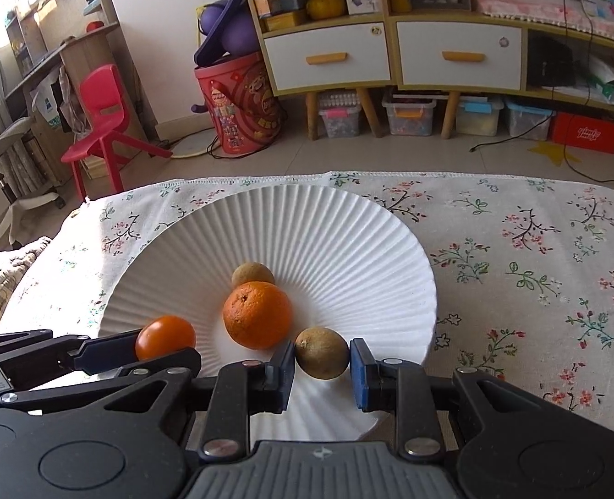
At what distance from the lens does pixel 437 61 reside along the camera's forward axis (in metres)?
0.810

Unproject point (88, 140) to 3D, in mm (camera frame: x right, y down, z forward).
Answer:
(-878, -448, 1114)

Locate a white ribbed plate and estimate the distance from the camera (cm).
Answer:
(324, 231), 24.4 cm

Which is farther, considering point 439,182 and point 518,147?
point 518,147

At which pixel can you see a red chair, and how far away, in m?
(104,117), 1.193 m

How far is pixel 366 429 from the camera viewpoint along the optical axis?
124 millimetres

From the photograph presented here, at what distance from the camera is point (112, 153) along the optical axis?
3.539 feet

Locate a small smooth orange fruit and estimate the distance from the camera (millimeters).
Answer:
[166,344], 165 millimeters

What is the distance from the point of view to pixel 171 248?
247mm

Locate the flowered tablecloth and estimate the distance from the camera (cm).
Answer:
(553, 277), 20.2 cm

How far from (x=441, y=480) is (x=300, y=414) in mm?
119

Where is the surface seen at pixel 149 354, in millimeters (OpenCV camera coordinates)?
(-84, 55, 161)

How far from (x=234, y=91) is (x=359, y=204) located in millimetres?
994

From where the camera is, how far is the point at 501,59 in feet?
2.424

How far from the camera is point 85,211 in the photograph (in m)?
0.393

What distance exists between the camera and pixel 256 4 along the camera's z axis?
0.818 meters

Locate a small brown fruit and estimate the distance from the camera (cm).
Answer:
(251, 273), 22.1 cm

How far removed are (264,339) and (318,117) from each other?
1044 mm

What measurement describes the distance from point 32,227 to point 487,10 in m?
2.099

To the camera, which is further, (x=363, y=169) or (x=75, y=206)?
(x=75, y=206)

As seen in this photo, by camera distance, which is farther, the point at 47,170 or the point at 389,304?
the point at 47,170

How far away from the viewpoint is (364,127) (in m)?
1.110
